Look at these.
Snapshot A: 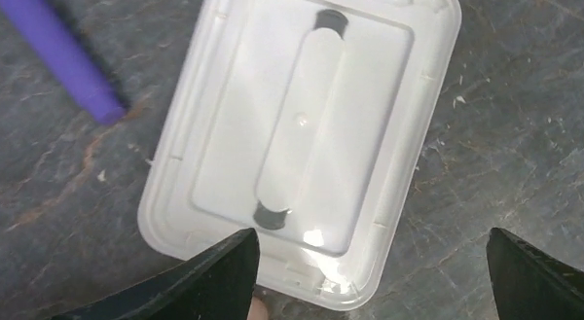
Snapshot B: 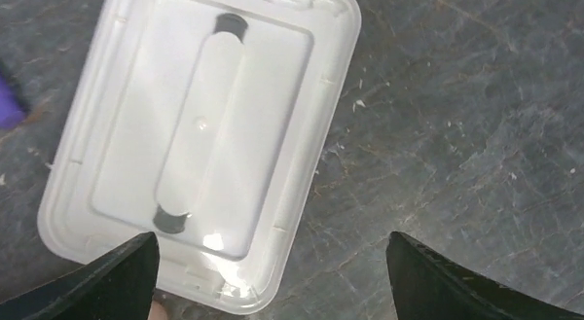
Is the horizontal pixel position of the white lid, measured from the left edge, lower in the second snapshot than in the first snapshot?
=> yes
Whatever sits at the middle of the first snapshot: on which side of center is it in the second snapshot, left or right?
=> left
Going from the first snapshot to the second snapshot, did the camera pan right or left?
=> right
